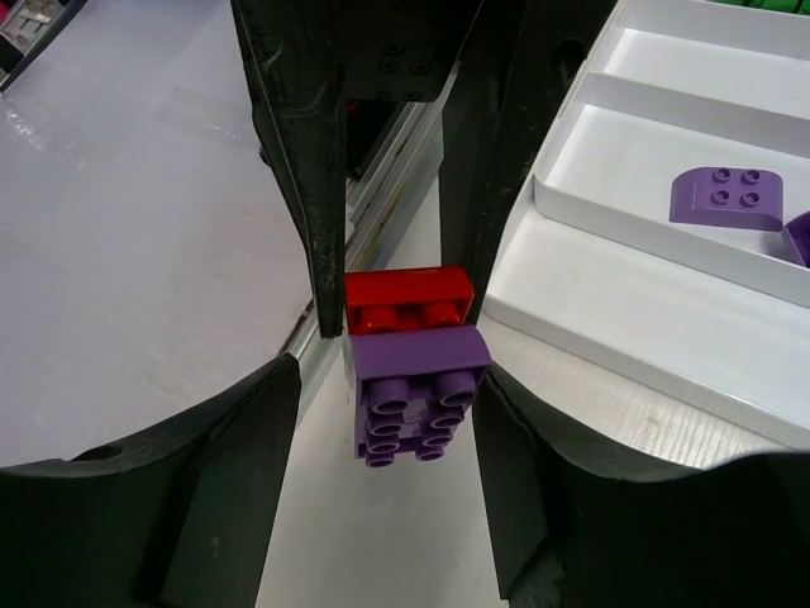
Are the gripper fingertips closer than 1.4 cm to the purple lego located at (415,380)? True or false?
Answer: false
